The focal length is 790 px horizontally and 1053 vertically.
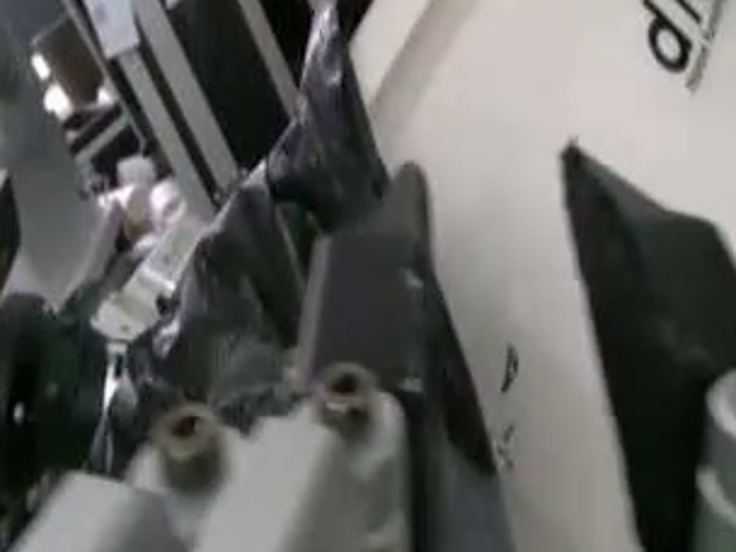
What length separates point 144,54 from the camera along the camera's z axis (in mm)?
1250

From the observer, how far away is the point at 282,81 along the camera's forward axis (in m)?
1.341

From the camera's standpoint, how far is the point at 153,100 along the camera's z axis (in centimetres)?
127.1

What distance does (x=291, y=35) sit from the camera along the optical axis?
1362 mm

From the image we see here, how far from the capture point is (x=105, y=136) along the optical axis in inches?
88.20
